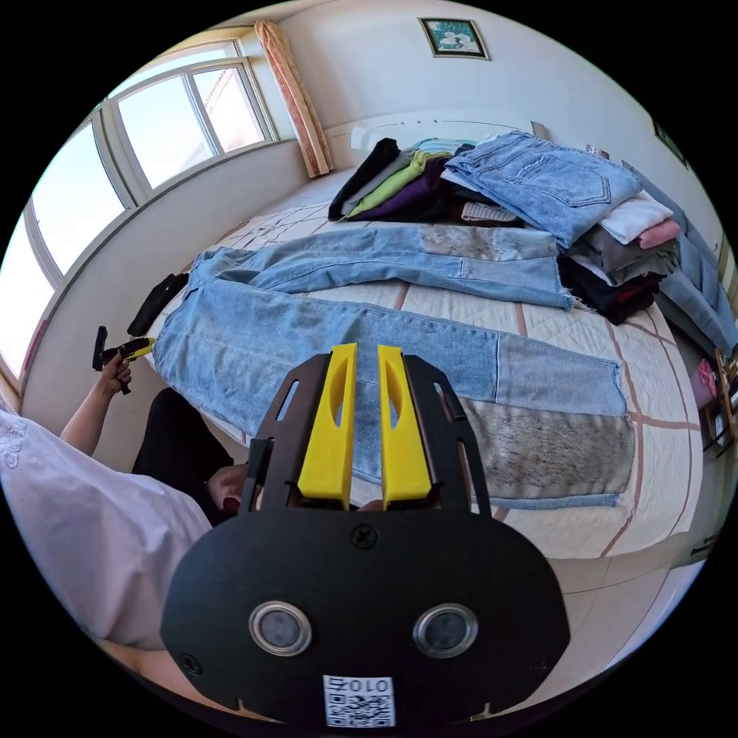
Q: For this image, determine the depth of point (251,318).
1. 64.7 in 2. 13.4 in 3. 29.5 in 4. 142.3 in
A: 2.
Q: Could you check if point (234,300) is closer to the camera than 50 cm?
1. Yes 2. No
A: 1.
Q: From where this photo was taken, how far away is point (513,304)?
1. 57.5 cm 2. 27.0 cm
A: 2.
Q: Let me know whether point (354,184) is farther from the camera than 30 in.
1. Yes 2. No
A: 2.
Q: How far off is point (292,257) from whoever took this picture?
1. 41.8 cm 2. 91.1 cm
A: 1.
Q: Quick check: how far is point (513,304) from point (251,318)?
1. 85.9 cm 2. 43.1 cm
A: 2.
